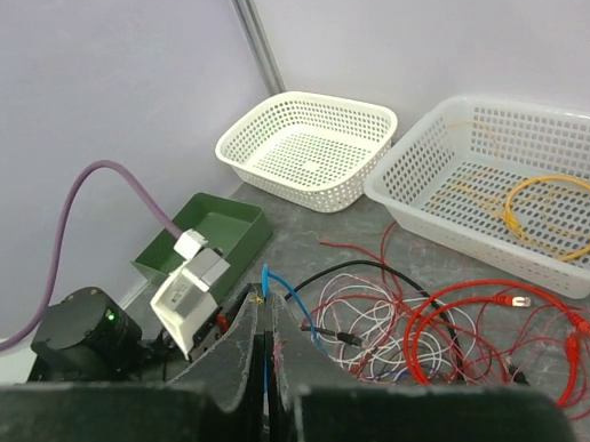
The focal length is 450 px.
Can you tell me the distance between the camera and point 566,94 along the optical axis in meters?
0.661

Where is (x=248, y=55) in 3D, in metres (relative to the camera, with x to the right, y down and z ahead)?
(-0.101, -0.358, 0.978)

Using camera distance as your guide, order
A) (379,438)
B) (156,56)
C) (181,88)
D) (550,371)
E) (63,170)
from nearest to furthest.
(379,438) < (550,371) < (63,170) < (156,56) < (181,88)

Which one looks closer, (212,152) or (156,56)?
(156,56)

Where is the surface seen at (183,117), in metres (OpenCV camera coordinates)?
(-0.225, -0.209, 0.897)

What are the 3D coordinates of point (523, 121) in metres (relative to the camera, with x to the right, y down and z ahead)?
(0.348, -0.151, 0.704)

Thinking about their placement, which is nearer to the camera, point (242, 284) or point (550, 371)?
point (550, 371)

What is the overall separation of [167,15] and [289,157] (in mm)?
360

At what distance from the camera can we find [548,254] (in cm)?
61.9

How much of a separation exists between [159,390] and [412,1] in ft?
2.573

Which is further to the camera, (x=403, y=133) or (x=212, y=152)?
(x=212, y=152)

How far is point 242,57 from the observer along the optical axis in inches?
38.06

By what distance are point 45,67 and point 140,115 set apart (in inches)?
7.08

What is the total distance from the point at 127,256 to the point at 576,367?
0.764 m

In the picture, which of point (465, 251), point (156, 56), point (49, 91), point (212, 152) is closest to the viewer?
point (465, 251)

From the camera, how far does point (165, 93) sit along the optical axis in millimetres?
855

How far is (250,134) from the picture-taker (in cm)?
99.7

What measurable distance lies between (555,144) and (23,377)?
0.742 m

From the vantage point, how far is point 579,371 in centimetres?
51.1

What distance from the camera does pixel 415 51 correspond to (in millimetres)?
768

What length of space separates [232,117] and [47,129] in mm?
394

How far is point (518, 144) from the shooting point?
2.380 feet

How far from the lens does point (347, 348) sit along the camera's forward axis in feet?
2.015
